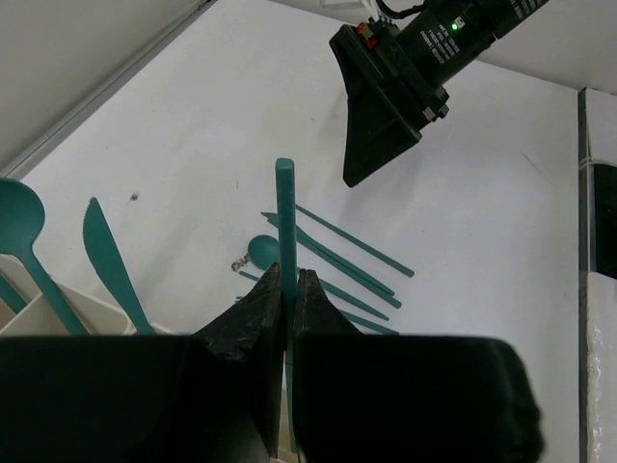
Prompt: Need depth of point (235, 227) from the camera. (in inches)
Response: 18.3 inches

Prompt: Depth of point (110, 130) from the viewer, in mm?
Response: 538 millimetres

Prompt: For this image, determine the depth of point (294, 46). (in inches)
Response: 26.6 inches

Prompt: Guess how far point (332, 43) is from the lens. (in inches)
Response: 11.0 inches

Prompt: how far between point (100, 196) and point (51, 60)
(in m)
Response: 0.215 metres

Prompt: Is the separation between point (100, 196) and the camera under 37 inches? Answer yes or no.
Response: yes

